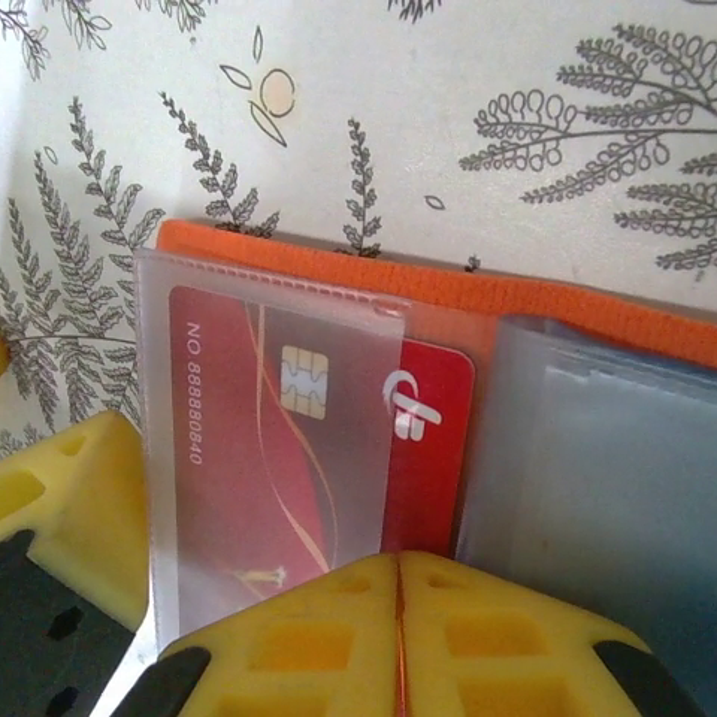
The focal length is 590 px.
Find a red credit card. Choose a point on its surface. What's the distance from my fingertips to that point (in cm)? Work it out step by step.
Where the fingertips would meet: at (400, 580), depth ~ 9.3 cm
Red credit card: at (426, 395), depth ~ 8.2 cm
Ahead = object depth - fingertip depth = 8.2 - 9.3 = -1.1 cm
Right of the fingertips ~ 0.4 cm
Down from the fingertips ~ -3.0 cm
Distance = sqrt(ahead**2 + right**2 + down**2) = sqrt((-1.1)**2 + 0.4**2 + (-3.0)**2) = 3.2 cm
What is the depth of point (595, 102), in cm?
7.0
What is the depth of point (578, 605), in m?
0.075
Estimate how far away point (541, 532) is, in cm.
7.6
